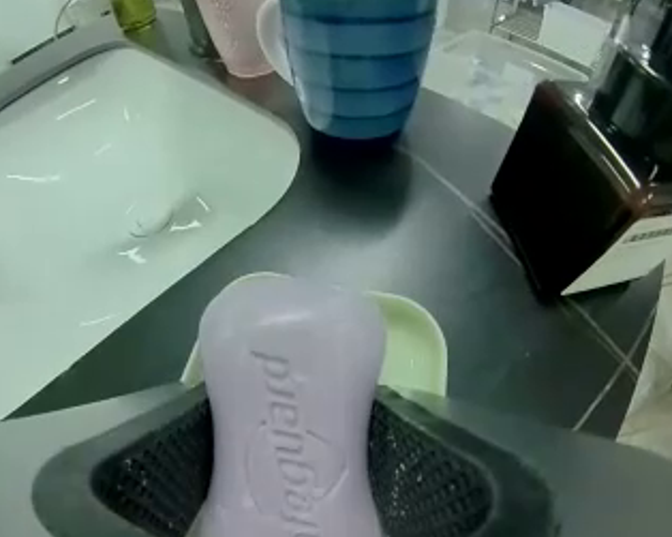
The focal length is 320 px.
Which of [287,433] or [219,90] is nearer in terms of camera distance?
[287,433]

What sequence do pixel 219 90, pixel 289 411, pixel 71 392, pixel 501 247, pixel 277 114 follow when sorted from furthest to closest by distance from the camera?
pixel 219 90 → pixel 277 114 → pixel 501 247 → pixel 71 392 → pixel 289 411

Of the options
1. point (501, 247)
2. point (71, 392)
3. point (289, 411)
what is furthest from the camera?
point (501, 247)

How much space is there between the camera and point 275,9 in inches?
5.86

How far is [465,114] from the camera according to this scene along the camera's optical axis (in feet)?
0.65

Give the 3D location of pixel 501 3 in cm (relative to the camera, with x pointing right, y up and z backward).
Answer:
(110.1, 161.0, -155.5)

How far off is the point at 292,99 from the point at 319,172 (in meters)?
0.08

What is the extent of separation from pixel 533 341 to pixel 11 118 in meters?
0.54

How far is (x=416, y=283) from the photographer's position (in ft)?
0.46

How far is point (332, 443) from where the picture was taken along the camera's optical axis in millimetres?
83

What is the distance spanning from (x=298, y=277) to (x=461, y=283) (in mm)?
71

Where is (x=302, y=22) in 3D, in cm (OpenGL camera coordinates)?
(-1.2, 10.4, -11.4)

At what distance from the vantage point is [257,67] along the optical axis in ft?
0.73

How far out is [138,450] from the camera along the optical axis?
2.40 inches

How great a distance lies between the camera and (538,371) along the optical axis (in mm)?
120

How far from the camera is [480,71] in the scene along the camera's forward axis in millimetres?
1321

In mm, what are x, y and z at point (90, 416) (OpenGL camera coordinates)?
(-56, -37, -62)

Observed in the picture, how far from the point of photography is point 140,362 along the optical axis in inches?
4.72

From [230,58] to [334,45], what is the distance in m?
0.15

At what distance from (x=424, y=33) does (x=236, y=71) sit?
0.568 feet

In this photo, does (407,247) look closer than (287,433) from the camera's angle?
No

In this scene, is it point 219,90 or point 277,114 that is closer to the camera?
point 277,114

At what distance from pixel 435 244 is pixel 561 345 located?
2.74 inches
